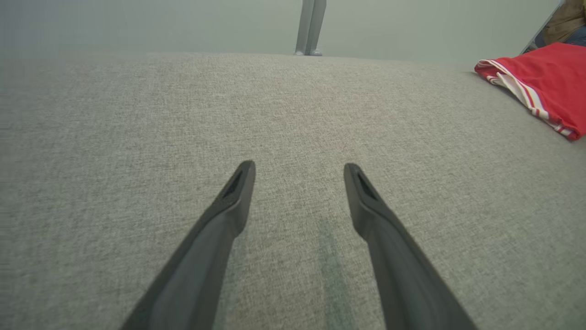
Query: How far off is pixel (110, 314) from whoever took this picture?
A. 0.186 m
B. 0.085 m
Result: B. 0.085 m
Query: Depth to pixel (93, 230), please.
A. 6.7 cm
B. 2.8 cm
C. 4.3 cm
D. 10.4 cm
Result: D. 10.4 cm
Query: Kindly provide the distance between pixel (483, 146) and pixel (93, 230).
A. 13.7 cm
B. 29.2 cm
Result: B. 29.2 cm
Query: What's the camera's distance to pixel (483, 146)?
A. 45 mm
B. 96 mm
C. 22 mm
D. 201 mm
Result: D. 201 mm
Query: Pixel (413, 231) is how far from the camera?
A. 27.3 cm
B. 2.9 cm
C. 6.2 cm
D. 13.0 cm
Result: D. 13.0 cm
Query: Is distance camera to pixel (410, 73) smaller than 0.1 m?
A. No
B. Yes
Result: A. No
